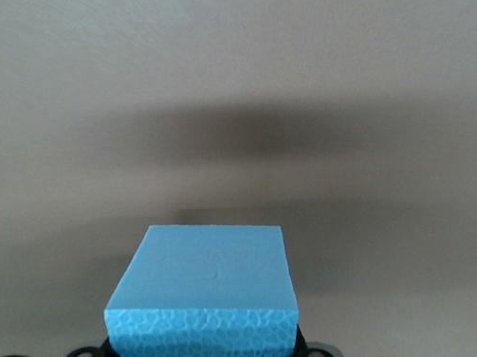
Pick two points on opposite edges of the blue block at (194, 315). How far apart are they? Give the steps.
Physical size ≈ 5.8 cm
Edge pixels: (104, 315), (297, 315)
Apparent size = 297 - 104 = 193 px
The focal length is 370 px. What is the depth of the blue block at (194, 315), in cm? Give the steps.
Depth = focal length · physical size / apparent size = 370 · 5.8 / 193 = 11.1 cm
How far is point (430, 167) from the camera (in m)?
0.20
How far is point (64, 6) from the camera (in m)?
0.16
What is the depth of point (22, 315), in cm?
21.2
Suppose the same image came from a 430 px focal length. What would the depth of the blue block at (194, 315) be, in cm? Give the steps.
Depth = focal length · physical size / apparent size = 430 · 5.8 / 193 = 12.9 cm
